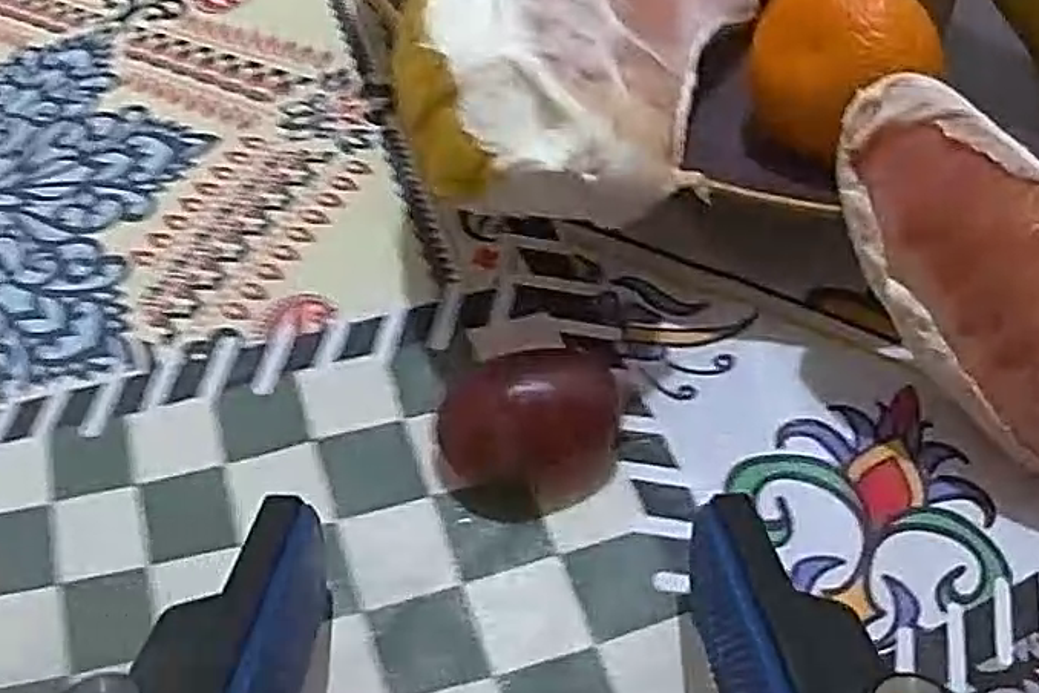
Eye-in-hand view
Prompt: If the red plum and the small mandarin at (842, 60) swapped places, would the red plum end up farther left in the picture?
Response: No.

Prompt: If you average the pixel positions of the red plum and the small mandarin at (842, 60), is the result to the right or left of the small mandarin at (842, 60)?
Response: Left.

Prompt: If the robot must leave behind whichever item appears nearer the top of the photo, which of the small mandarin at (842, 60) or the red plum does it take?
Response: The red plum.

